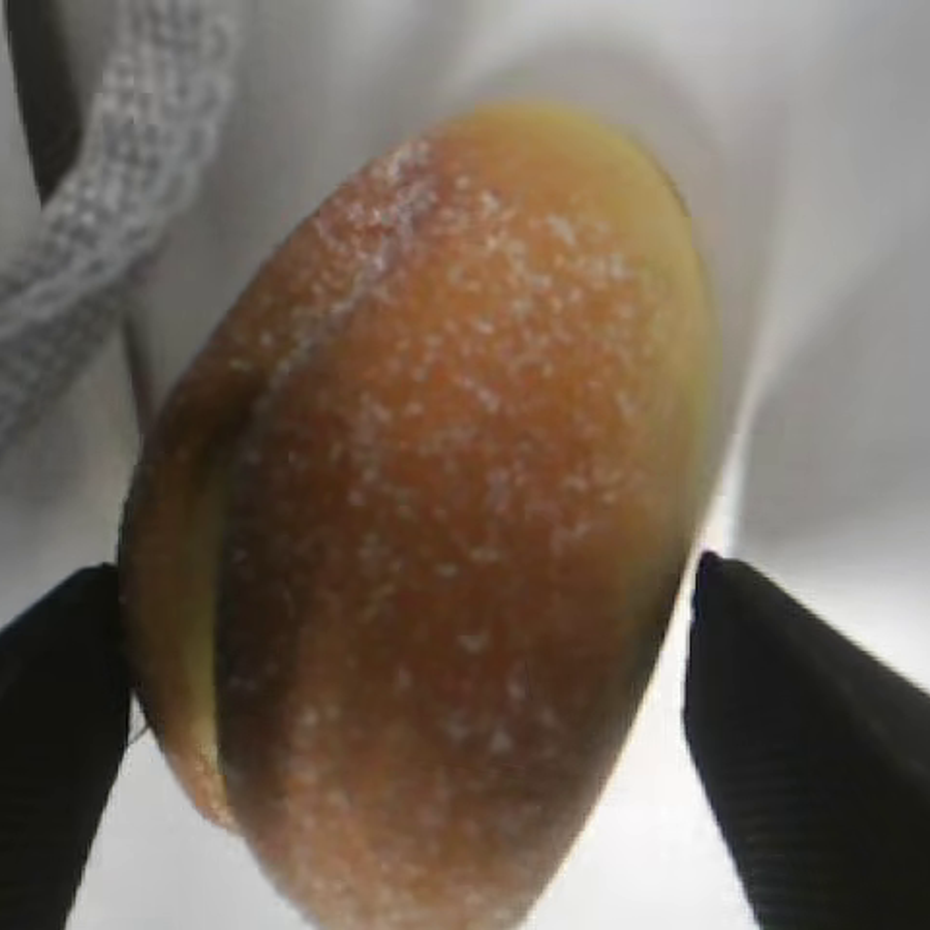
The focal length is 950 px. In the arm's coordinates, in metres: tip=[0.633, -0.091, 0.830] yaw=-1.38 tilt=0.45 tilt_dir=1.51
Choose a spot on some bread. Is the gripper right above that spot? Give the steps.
Bread: at (409, 522)
Going straight down, the gripper lands at: (408, 629)
Offset right in the picture ≈ 0.008 m
Offset up in the picture ≈ 0.024 m
Picture right, in the arm's axes = (cos(yaw), sin(yaw)) = (cos(-1.38), sin(-1.38)) = (0.190, -0.982)
Picture up, in the arm's axes = (-sin(yaw), cos(yaw)) = (0.982, 0.190)
Move = offset right × picture right + offset up × picture up = 0.008 × (0.190, -0.982) + 0.024 × (0.982, 0.190) = (0.025, -0.003) m
Goal = tip + move = (0.633, -0.091) + (0.025, -0.003) = (0.658, -0.094) m
Distance to move = √(0.025² + (-0.003)²) = 0.025 m
Lined up (within 0.02 m)? 0.025 ≥ 0.02, so no
